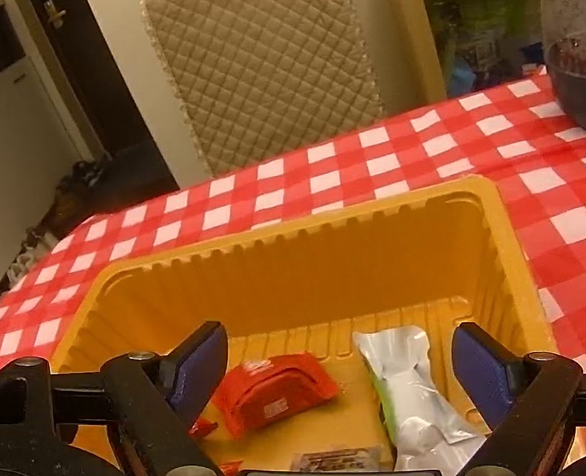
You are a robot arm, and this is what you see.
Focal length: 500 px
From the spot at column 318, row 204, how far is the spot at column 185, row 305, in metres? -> 0.155 metres
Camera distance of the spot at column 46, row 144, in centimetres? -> 274.1 centimetres
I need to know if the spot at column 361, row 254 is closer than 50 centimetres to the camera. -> yes
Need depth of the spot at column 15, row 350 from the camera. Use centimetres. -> 43.5 centimetres
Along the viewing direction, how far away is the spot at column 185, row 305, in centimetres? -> 34.5 centimetres
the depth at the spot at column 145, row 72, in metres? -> 1.293 metres
